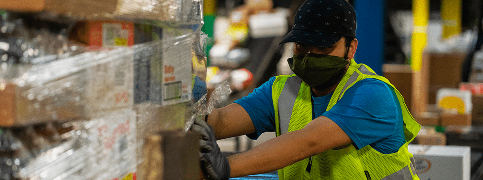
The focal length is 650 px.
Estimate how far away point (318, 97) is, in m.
1.895
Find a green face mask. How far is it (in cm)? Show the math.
Position in the image: (316, 67)
Edges: (290, 68), (348, 63)
Apparent size = sqrt((348 - 290)^2 + (68 - 63)^2) = 58 px
Physical size: about 16.1 cm
Distance = focal length * physical size / apparent size = 650 * 16.1 / 58 = 180.4 cm
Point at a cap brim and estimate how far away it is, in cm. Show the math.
Position in the image: (311, 38)
Edges: (284, 36), (339, 40)
Apparent size = sqrt((339 - 284)^2 + (40 - 36)^2) = 55 px
Physical size: about 14.9 cm
Distance = focal length * physical size / apparent size = 650 * 14.9 / 55 = 176.1 cm
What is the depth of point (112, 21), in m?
1.341
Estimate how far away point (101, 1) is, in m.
1.296
